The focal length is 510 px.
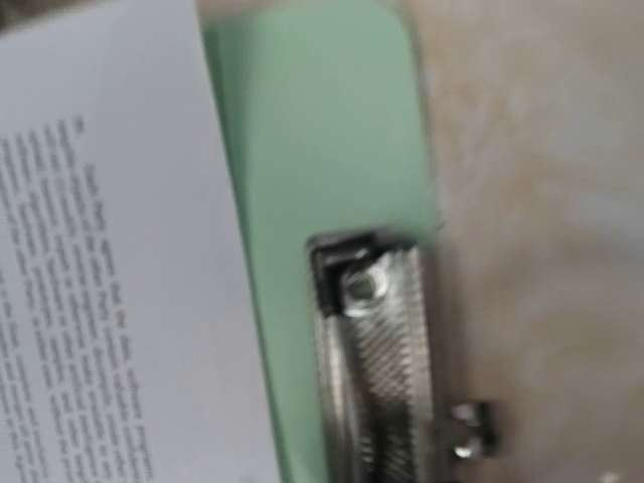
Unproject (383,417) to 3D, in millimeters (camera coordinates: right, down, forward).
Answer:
(16, 41, 116)

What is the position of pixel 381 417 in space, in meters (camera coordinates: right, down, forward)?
(0.015, 0.041, 0.116)

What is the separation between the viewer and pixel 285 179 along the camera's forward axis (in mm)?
128

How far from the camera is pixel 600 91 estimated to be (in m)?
0.115

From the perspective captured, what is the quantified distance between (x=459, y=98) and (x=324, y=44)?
0.038 m

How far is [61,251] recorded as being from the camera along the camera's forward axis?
134 mm

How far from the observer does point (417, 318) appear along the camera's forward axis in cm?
11.6

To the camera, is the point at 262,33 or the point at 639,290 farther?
the point at 262,33

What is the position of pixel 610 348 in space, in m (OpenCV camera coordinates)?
(0.069, 0.025, 0.110)

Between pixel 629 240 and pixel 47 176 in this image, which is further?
pixel 47 176

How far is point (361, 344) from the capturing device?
118 millimetres

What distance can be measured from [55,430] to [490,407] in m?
0.117

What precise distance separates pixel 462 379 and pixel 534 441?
0.023m

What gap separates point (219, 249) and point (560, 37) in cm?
10.3

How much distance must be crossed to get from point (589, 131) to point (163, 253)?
0.111 metres

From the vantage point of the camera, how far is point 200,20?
0.137m

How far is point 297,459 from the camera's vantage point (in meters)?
0.122

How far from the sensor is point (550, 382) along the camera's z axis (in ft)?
0.368

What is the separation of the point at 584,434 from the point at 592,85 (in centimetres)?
8.5

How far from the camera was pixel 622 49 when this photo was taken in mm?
115
